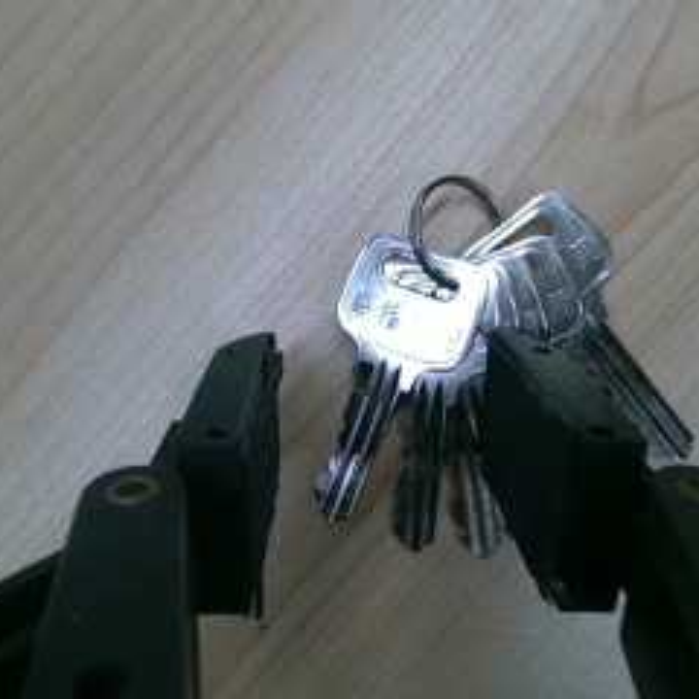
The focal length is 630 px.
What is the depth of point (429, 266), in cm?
11.4
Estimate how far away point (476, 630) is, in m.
0.114
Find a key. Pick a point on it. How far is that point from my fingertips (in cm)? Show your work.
Where the fingertips would meet: pixel (371, 391), depth ≈ 11.4 cm
Key: pixel (415, 327), depth ≈ 11.4 cm
Ahead = object depth - fingertip depth = 11.4 - 11.4 = 0.0 cm
Right of the fingertips ≈ 0.8 cm
Down from the fingertips ≈ -1.1 cm
Total distance = √(ahead² + right² + down²) = √(0.0² + 0.8² + (-1.1)²) = 1.4 cm
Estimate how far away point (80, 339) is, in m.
0.121
